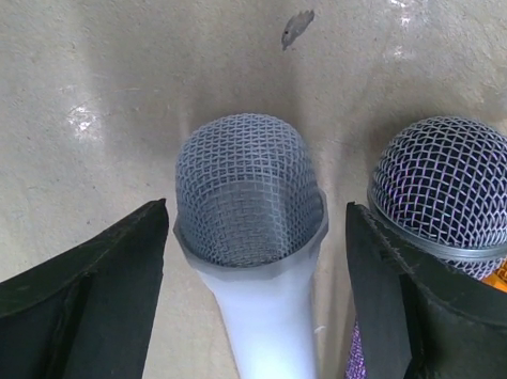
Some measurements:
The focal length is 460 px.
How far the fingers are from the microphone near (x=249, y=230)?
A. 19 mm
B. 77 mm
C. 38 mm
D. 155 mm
A
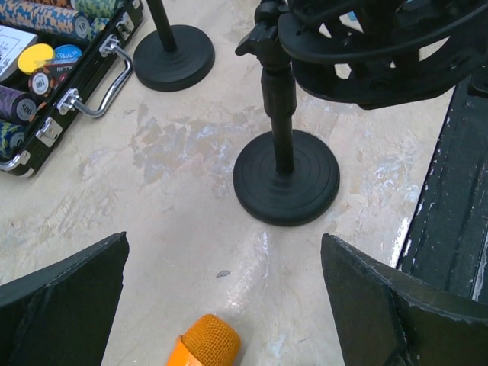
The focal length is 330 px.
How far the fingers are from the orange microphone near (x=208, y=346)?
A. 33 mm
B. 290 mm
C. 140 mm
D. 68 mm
C
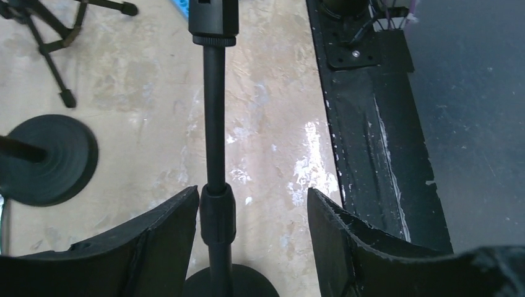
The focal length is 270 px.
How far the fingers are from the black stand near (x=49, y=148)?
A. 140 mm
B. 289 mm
B
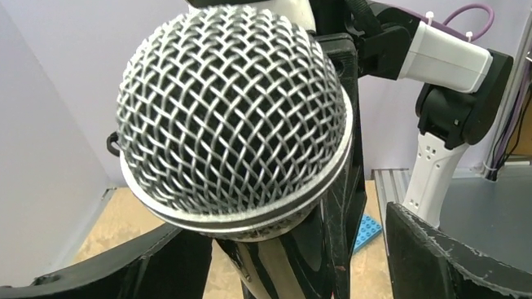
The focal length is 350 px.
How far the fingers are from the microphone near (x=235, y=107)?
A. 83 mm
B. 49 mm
A
